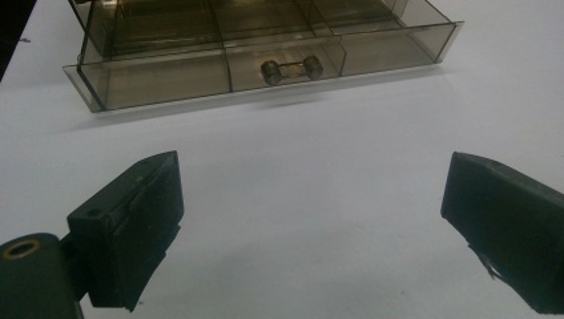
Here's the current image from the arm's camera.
(1) How far off is point 260,209 from whoever took this picture? In inches, please.
Solution: 5.3 inches
(2) Of point 456,60 and point 85,39, which has the smaller depth?
Solution: point 85,39
(3) For point 542,208 and point 154,287, whose distance to the camera is larger?
Solution: point 154,287
(4) Which one is more distant from the lens: point 447,138 or point 299,282?
Solution: point 447,138
(5) Kindly provide the distance between point 299,282 and point 260,209. In inches, please.
Solution: 1.5 inches
(6) Distance of point 456,60 relative to point 85,39? In inches, please.
Solution: 9.6 inches
